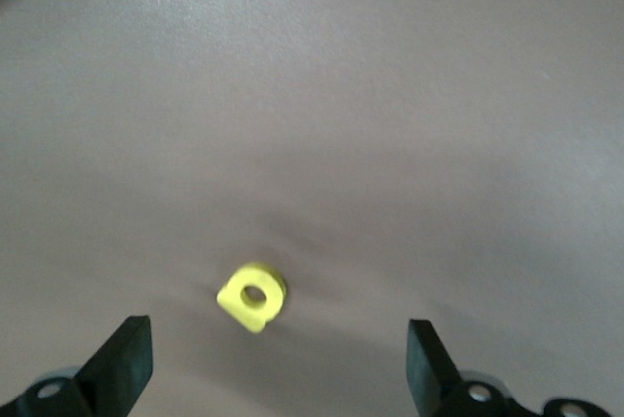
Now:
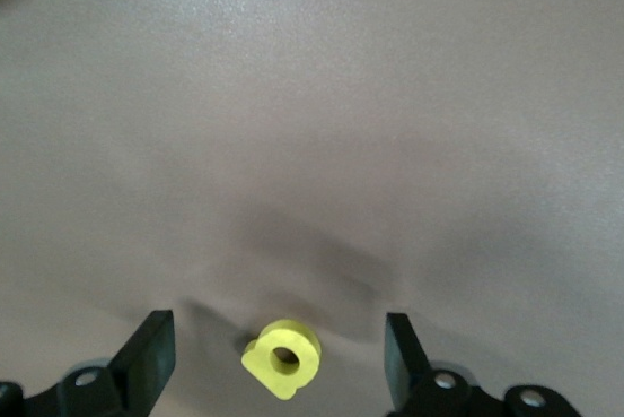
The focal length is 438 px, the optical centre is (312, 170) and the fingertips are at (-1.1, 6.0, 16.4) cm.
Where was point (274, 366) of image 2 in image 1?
[245, 302]
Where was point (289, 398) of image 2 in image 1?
[260, 331]
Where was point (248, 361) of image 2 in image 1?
[222, 299]
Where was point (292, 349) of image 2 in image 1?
[259, 287]
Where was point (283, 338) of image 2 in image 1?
[251, 277]
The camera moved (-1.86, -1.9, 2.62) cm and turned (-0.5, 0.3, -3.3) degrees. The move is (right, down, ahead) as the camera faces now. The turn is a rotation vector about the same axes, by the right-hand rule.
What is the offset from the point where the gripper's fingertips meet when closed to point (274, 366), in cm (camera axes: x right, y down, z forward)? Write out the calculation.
Match in image 1: (245, 302)
Lens distortion: small
With the camera's turn undone = (245, 302) rotated by (0.5, -0.3, 3.3) degrees = (235, 294)
Disparity in y = 294 - 366 = -72 px
Pixels from centre = 294 - 170 = 124 px
Depth = (focal length * move down - pixels from centre * move ahead) / disparity = (438 * (-1.9) - 124 * 2.62) / (-72) = (-832.2 - 324.88) / (-72) = -1157.08 / (-72) = 16.1 cm
Right of the camera = (x - centre x) * depth / focal length = (274 - 312) * 16.1 / 438 = -1.4 cm
Down from the camera = (y - centre y) * depth / focal length = (366 - 170) * 16.1 / 438 = 7.2 cm
From the fingertips = (right, down, depth) - fingertips = (-1.4, 7.2, 16.1) - (-1.1, 6.0, 16.4) = (-0.3, 1.2, -0.3) cm
Would the fingertips close on that exact spot? maybe
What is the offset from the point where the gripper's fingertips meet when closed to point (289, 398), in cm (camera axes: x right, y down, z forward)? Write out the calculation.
Match in image 1: (260, 331)
Lens distortion: small
With the camera's turn undone = (260, 331) rotated by (0.5, -0.3, 3.3) degrees = (249, 323)
Disparity in y = 323 - 398 = -75 px
Pixels from centre = 323 - 170 = 153 px
Depth = (focal length * move down - pixels from centre * move ahead) / disparity = (438 * (-1.9) - 153 * 2.62) / (-75) = (-832.2 - 400.86) / (-75) = -1233.06 / (-75) = 16.4 cm
Right of the camera = (x - centre x) * depth / focal length = (289 - 312) * 16.4 / 438 = -0.9 cm
Down from the camera = (y - centre y) * depth / focal length = (398 - 170) * 16.4 / 438 = 8.5 cm
From the fingertips = (right, down, depth) - fingertips = (-0.9, 8.5, 16.4) - (-1.1, 6.0, 16.4) = (0.2, 2.5, 0.0) cm
Would the fingertips close on that exact spot? no
